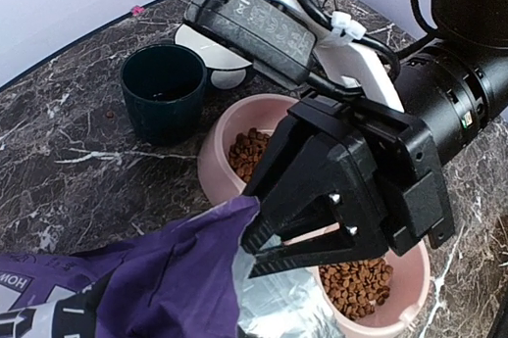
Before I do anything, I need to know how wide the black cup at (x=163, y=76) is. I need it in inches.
It measures about 3.1 inches.
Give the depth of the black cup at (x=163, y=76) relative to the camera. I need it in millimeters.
About 377 millimeters.
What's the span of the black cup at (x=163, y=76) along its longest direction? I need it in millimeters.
Roughly 114 millimeters.
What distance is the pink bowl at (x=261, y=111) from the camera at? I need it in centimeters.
Depth: 37.1 centimeters.
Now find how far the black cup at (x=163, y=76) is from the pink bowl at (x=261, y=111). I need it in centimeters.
Approximately 12.0 centimeters.
